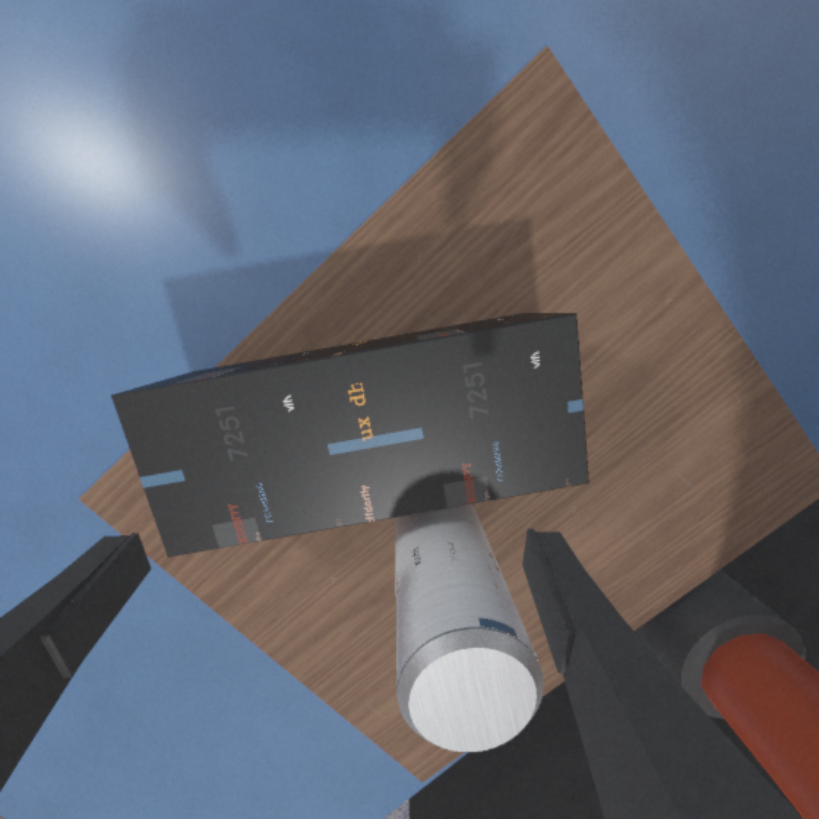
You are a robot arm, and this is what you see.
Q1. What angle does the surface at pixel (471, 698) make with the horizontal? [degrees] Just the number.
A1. 0

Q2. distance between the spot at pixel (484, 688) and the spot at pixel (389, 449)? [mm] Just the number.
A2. 95

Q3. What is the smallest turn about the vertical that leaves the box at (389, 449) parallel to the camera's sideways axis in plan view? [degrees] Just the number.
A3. 10

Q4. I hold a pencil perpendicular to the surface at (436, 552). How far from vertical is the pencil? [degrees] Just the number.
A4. 90

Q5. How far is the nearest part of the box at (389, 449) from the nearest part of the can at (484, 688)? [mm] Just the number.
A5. 17

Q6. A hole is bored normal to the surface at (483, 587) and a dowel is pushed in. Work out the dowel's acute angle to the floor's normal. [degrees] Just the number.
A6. 90

